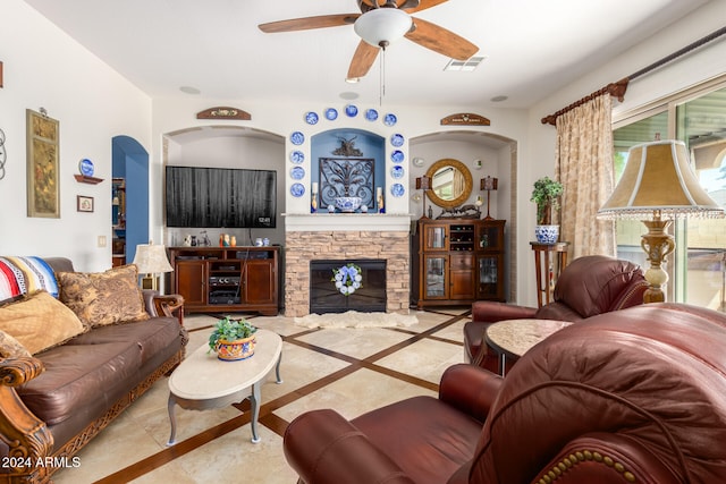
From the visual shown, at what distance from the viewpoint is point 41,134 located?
269 cm

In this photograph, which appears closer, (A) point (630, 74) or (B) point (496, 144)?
(A) point (630, 74)

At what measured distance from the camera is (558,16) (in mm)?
2656

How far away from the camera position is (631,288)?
2.12 m

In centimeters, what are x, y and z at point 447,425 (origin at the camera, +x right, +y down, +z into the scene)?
(30, 66, 124)

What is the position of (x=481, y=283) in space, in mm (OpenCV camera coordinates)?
(1738, 615, 5043)

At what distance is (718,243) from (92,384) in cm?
404

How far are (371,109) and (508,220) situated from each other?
2.59 m

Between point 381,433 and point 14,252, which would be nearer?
point 381,433

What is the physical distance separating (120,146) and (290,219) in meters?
2.22

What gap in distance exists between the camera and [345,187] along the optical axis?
492 cm

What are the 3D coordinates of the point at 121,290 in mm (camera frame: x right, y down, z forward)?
(-1756, 355, 2506)

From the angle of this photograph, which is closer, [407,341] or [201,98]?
[407,341]

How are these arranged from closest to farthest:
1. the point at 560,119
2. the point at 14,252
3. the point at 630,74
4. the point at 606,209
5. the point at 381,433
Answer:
1. the point at 381,433
2. the point at 606,209
3. the point at 14,252
4. the point at 630,74
5. the point at 560,119

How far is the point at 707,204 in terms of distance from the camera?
56.7 inches

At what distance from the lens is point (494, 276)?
16.7ft

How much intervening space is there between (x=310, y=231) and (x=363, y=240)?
724 millimetres

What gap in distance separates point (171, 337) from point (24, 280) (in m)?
0.91

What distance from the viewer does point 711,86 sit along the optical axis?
249 centimetres

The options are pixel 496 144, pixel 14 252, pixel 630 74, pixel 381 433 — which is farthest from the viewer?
pixel 496 144

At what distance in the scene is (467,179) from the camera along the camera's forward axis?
215 inches

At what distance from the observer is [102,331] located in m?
2.21

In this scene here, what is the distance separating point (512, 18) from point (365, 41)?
56.3 inches
